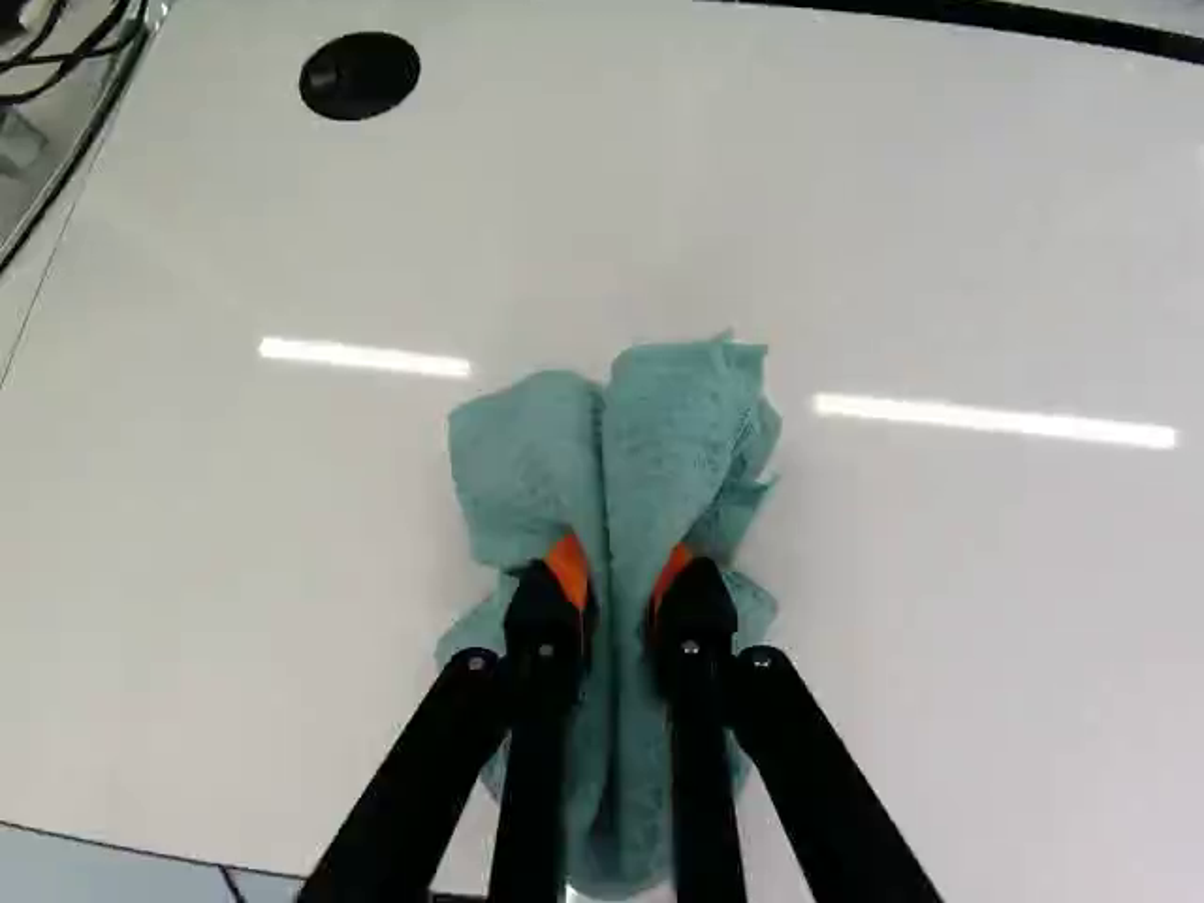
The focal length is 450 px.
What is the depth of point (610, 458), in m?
0.159
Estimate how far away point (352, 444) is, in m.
0.253
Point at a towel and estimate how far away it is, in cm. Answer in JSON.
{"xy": [659, 441], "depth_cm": 15.6}
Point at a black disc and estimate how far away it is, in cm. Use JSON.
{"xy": [358, 78], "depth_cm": 31.5}
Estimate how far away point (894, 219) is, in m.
0.293
